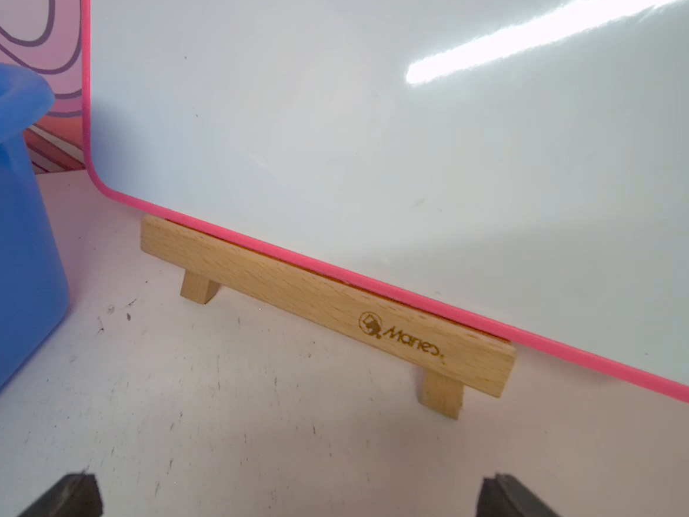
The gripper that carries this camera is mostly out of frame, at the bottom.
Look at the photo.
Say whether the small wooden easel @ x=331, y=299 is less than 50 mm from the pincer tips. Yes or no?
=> no
